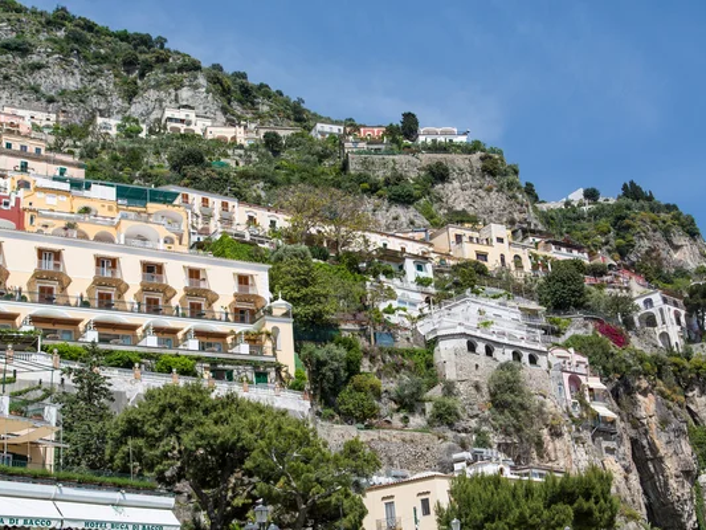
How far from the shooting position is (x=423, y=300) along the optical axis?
2918 inches

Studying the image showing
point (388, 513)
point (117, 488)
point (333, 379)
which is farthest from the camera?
point (333, 379)

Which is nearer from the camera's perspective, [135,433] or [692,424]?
[135,433]

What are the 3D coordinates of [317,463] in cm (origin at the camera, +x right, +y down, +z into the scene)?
(-127, 701, 3302)

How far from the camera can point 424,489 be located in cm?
4122

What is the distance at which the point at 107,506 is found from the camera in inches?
1119

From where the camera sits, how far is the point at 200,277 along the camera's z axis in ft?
178

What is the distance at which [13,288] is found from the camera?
47249 millimetres

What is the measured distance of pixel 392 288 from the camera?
7203 cm

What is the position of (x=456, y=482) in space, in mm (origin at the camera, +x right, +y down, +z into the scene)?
(4293, 9055, 38791)

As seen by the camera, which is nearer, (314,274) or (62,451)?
(62,451)

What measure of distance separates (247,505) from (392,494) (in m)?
10.6

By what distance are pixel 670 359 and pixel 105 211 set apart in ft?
156

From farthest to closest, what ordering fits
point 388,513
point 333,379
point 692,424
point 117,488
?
point 692,424 → point 333,379 → point 388,513 → point 117,488

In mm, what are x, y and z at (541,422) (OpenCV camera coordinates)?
(11729, 9789, 58267)

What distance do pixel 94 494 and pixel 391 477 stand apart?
1967 centimetres

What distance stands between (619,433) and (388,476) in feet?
86.2

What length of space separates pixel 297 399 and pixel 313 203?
34.5 meters

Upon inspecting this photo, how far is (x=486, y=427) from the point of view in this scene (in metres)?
55.1

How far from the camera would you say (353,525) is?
108 ft

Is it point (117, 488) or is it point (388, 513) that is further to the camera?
point (388, 513)

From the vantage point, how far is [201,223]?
79696 mm

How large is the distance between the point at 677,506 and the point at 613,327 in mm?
16533
